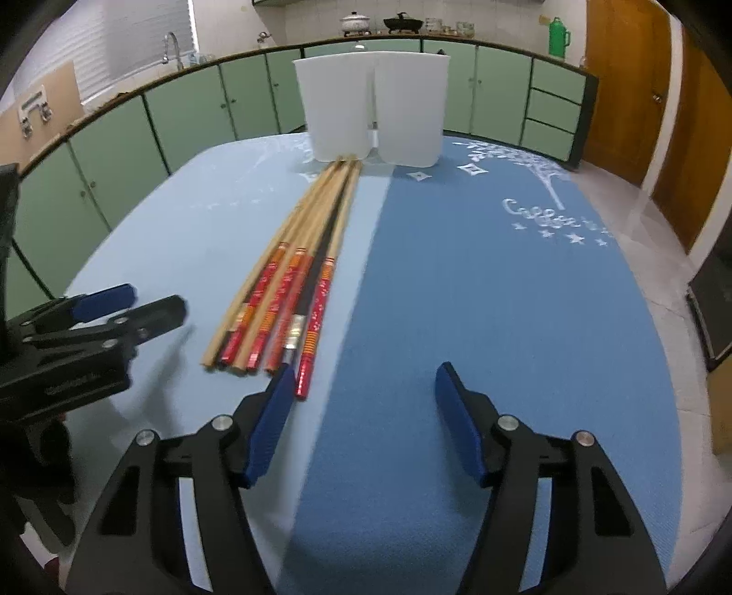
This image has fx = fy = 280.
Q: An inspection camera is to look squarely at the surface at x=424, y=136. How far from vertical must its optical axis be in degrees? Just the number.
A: 89
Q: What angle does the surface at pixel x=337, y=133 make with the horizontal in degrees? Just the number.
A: 89
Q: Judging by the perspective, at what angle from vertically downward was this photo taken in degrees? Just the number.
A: 39
